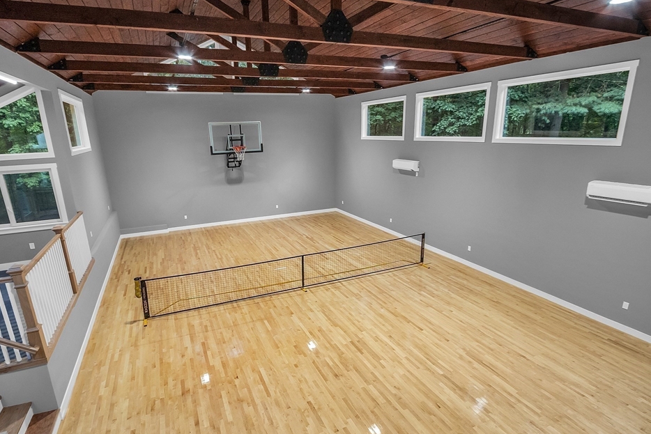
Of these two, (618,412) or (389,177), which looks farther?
(389,177)

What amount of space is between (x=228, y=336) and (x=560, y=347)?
3.92 meters

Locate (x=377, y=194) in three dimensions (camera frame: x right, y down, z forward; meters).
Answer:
(1.32, -0.56, 8.53)

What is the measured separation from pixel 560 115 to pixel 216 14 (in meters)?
5.22

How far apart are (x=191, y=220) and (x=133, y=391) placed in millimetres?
6152

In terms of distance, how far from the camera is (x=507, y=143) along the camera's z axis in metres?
5.25

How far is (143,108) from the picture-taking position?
7853mm

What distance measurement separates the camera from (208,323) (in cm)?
443

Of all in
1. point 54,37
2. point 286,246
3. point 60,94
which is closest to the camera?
point 54,37

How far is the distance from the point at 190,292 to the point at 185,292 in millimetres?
79

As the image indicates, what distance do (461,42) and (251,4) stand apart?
299cm

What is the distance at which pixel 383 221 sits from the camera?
332 inches

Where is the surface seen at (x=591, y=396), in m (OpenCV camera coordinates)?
(2.50, 1.69, 3.15)

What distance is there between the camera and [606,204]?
13.7 ft

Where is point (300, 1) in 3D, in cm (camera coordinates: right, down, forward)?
(-23, -195, 305)

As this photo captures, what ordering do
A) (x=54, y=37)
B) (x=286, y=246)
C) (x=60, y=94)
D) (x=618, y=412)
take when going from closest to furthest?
(x=618, y=412)
(x=54, y=37)
(x=60, y=94)
(x=286, y=246)

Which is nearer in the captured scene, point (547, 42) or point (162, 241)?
point (547, 42)

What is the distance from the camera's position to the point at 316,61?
14.7ft

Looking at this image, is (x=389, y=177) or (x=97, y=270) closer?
(x=97, y=270)

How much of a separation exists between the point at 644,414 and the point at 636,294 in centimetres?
160

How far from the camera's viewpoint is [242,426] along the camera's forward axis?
2839mm

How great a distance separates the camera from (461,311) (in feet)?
15.3

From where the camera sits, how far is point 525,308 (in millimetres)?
4696
